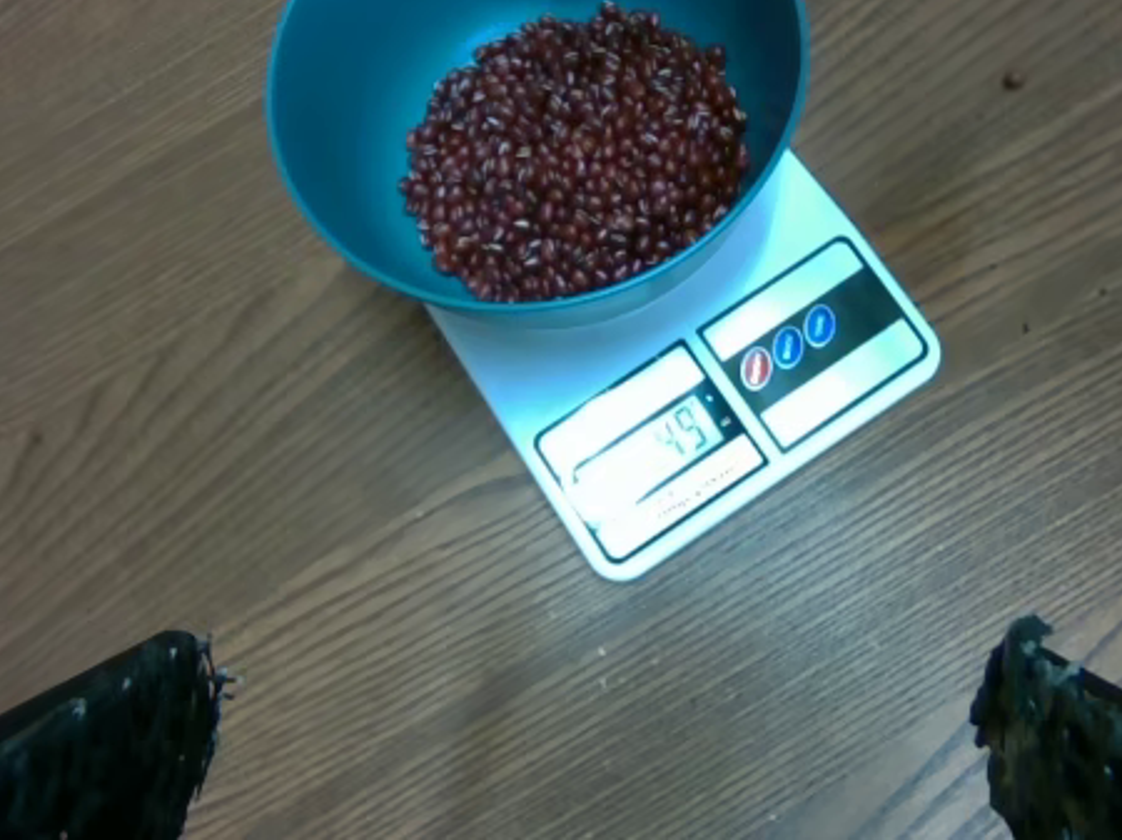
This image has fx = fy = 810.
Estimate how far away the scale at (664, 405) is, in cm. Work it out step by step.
Real span ~ 15.3 cm
Edges: (518, 453), (861, 234)
Span in the image = sqrt((861 - 518)**2 + (453 - 234)**2) = 407 px
Depth = focal length * real span / span in the image = 810 * 15.3 / 407 = 30.4 cm
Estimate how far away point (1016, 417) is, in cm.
30.3
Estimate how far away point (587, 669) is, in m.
0.30
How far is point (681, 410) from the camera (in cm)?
29.8
